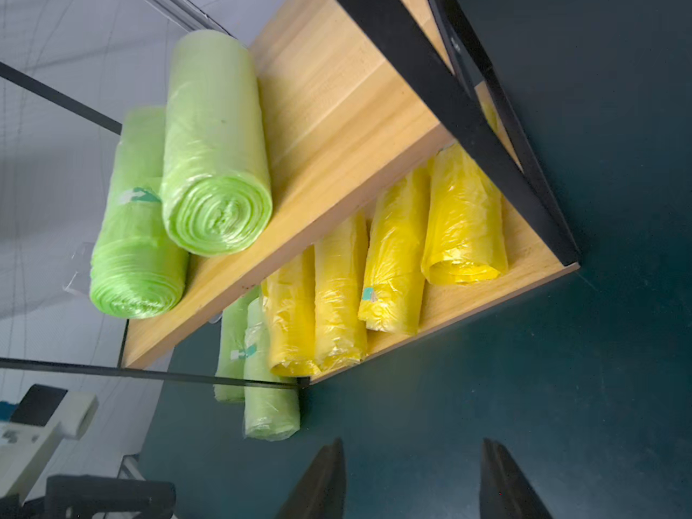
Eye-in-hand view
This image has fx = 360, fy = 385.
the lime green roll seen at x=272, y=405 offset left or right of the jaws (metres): left 0.13
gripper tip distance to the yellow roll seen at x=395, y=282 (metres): 0.20
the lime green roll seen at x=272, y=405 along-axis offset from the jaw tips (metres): 0.20
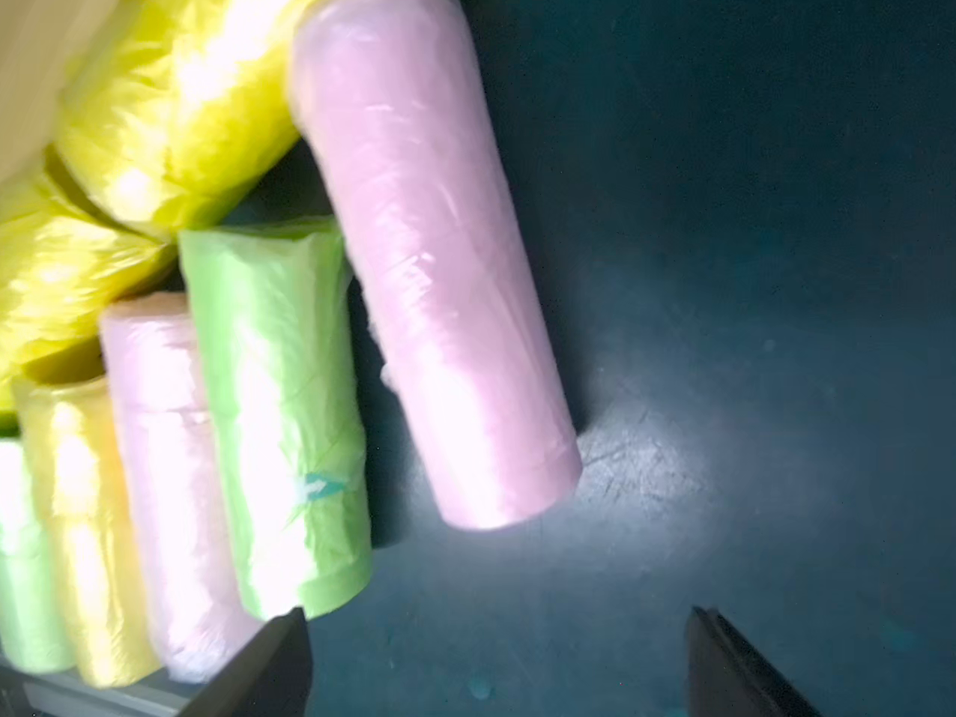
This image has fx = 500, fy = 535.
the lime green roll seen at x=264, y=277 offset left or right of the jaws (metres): left 0.07
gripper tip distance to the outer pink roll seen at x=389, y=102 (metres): 0.12
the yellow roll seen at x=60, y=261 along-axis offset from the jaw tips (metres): 0.11
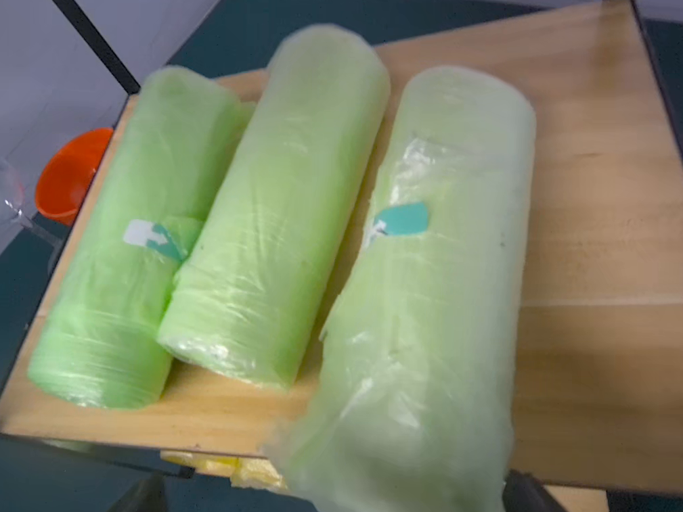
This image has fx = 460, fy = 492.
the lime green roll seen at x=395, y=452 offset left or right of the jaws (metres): right 0.02
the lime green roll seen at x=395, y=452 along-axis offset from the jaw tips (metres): 0.02
